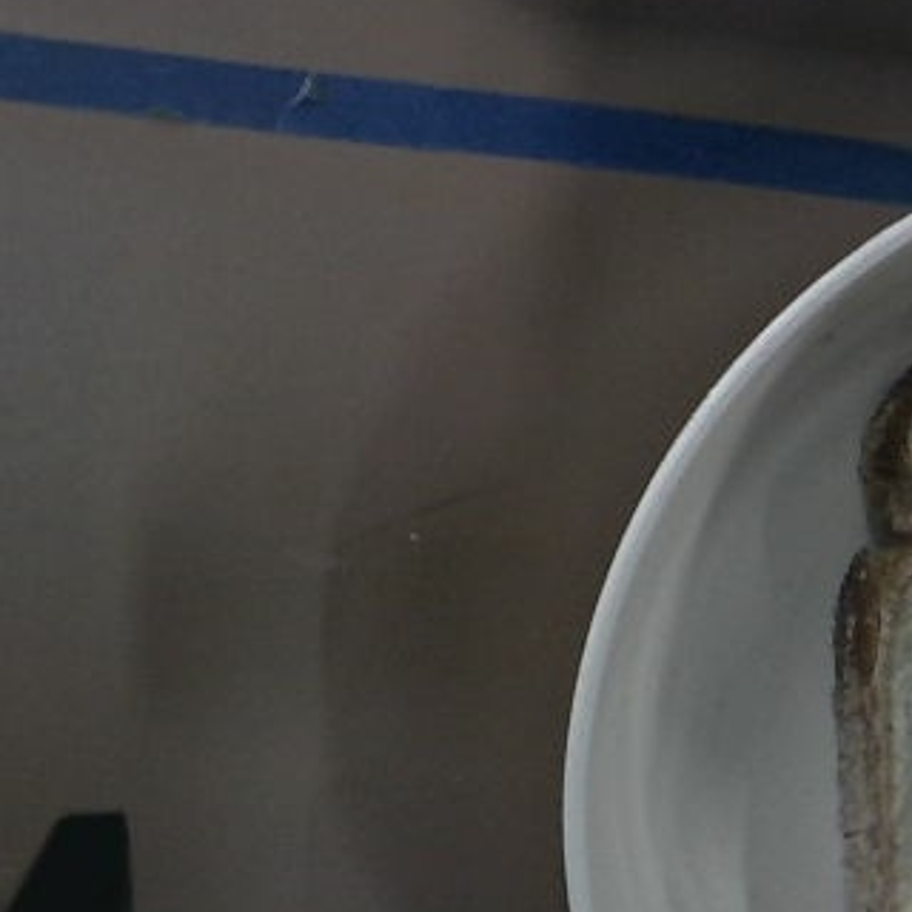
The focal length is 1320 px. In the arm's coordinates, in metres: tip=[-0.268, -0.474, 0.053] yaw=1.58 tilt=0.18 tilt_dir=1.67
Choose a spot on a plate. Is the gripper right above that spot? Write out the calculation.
Plate: pixel (699, 776)
Where the gripper would land: (432, 694)
Offset right in the picture ~ 0.043 m
Offset up in the picture ~ -0.014 m
Picture right, in the arm's axes = (cos(yaw), sin(yaw)) = (cos(1.58), sin(1.58)) = (-0.009, 1.000)
Picture up, in the arm's axes = (-sin(yaw), cos(yaw)) = (-1.000, -0.009)
Move = offset right * picture right + offset up * picture up = 0.043 * (-0.009, 1.000) + (-0.014) * (-1.000, -0.009) = (0.014, 0.043) m
Target = tip + move = (-0.268, -0.474) + (0.014, 0.043) = (-0.254, -0.431) m
Distance to move = sqrt(0.014**2 + 0.043**2) = 0.045 m
Lined up (within 0.02 m)? 0.045 >= 0.02, so no
